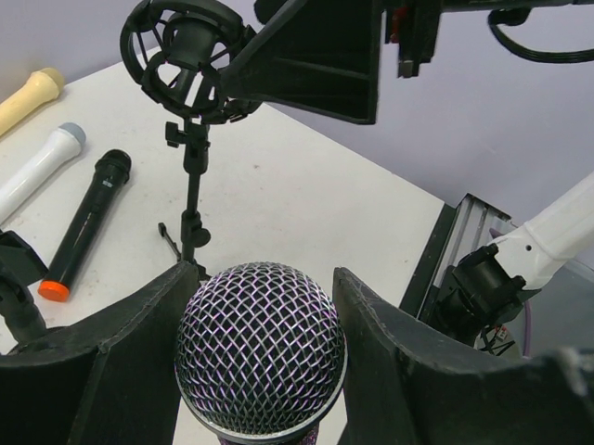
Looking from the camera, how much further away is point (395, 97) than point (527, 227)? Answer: 30.4 cm.
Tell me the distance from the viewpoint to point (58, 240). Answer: 51.4 cm.
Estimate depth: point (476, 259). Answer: 50.1 cm.
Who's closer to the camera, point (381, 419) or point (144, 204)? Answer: Point (381, 419).
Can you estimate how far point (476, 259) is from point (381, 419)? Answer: 46.9 cm.
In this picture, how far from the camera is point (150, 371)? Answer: 9.5 cm.
